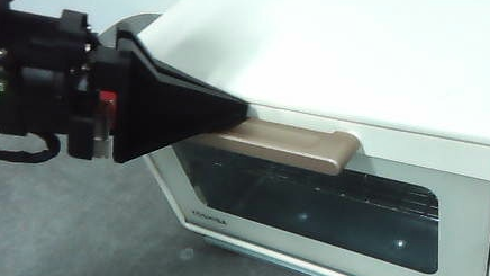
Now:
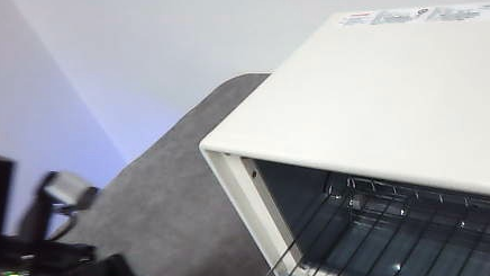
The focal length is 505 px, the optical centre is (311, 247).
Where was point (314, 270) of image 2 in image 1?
[219, 217]
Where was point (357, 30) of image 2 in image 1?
out of view
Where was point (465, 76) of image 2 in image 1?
[375, 19]
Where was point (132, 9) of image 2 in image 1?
out of view
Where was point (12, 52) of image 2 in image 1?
out of view
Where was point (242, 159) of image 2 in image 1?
hidden
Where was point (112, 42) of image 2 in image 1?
out of view
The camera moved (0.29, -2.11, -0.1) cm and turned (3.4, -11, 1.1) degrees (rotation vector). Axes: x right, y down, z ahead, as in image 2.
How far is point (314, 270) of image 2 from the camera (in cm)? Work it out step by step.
In image 1: (219, 217)
Lens distortion: small
With the camera's turn undone = (219, 217) rotated by (-3.4, 11, -1.1) degrees = (317, 248)
Shift in y = 248 - 270 = -22 px
Pixels from centre = 248 - 247 = 1 px
Depth = (focal length * move down - pixels from centre * move ahead) / shift = (505 * (-2.11) - 1 * (-0.1)) / (-22) = (-1065.55 - (-0.1)) / (-22) = -1065.45 / (-22) = 48.4 cm
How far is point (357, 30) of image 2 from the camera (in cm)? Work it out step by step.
In image 1: out of view, so can't triangulate
Estimated depth: about 46.2 cm
